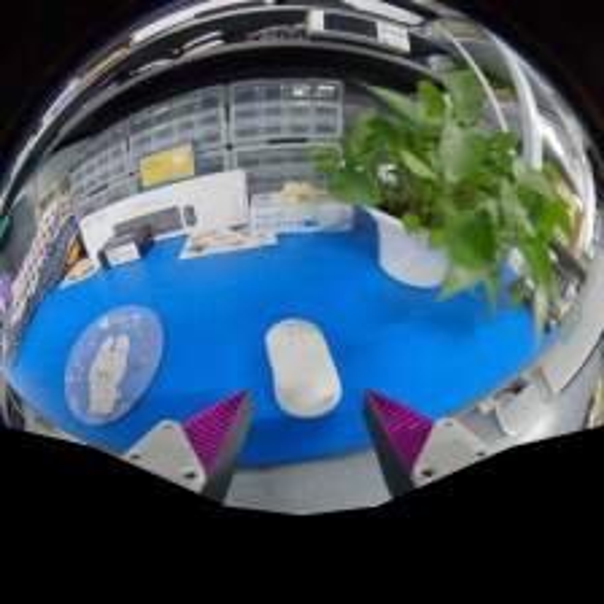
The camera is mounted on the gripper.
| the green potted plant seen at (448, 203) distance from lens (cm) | 15.9 |
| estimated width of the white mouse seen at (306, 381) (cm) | 5.5 |
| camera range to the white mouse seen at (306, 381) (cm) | 19.7 |
